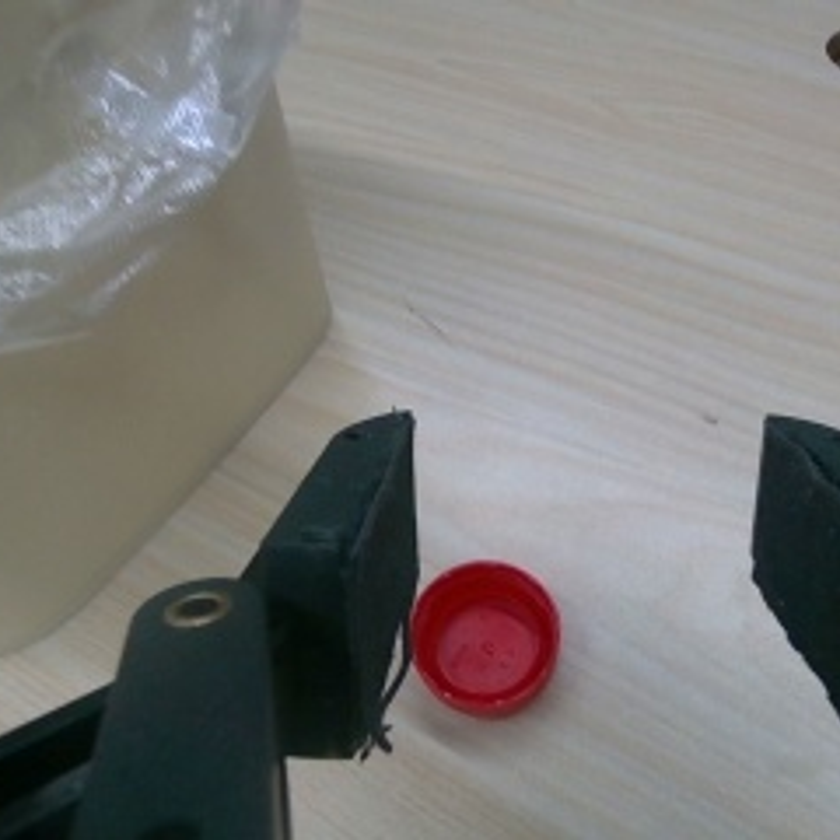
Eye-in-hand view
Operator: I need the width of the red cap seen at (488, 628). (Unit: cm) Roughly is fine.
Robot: approx. 3 centimetres
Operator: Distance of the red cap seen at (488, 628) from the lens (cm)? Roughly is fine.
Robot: approx. 17 centimetres
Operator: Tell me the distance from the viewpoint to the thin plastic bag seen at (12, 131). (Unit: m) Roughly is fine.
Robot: approx. 0.12 metres
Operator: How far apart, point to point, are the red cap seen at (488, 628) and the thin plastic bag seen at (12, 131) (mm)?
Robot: approx. 130 millimetres
